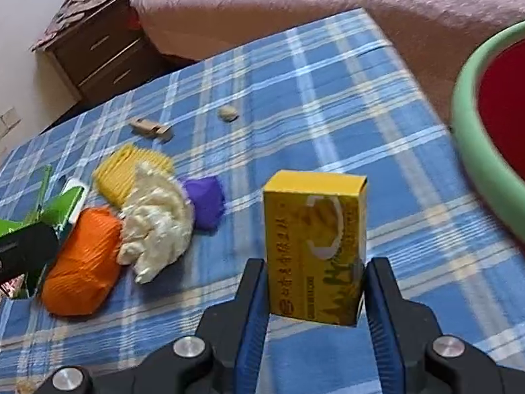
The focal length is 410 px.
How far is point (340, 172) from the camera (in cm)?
27.5
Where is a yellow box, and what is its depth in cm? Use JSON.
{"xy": [315, 213], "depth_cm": 10.7}
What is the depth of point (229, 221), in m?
0.272
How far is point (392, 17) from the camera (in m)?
0.756
